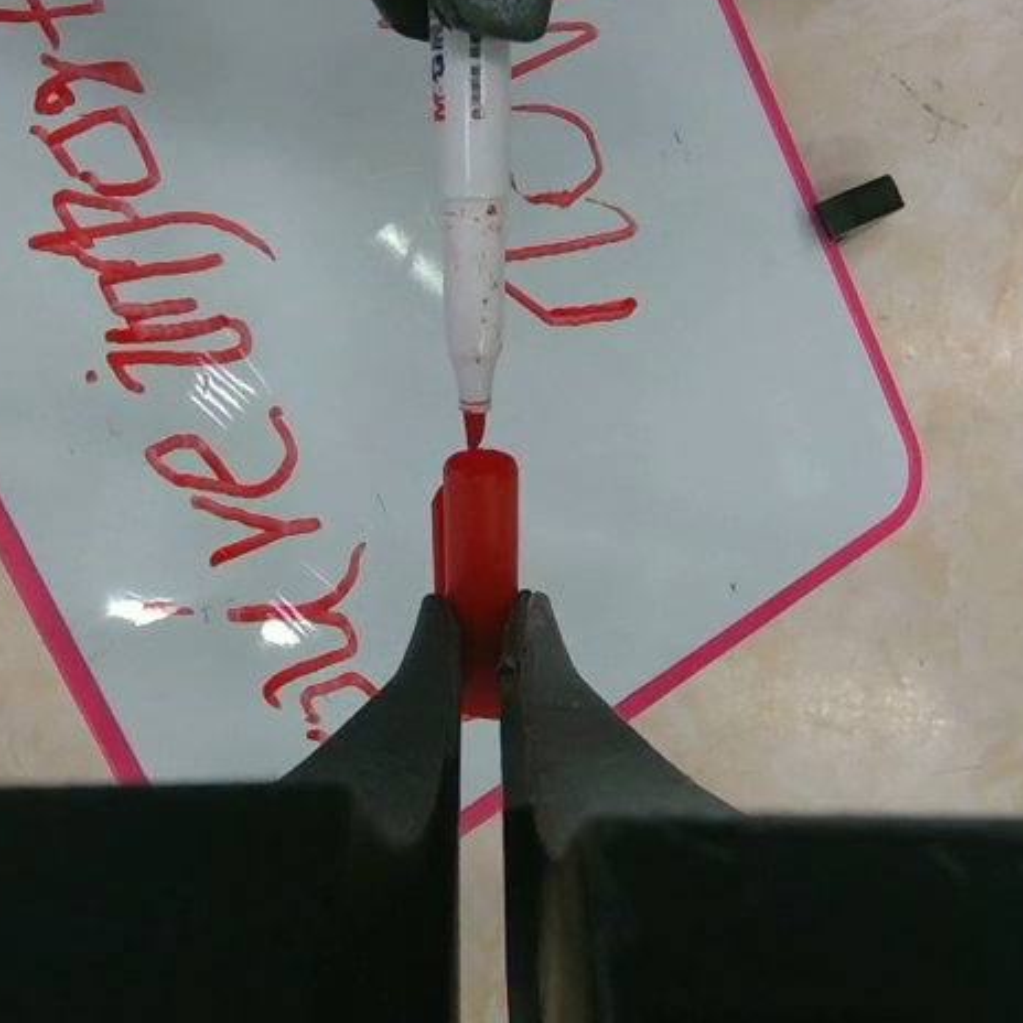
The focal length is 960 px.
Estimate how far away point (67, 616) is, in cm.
22.0
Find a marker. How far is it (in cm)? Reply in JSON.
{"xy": [466, 54], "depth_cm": 11.7}
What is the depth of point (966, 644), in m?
0.378
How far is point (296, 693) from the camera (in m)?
0.240
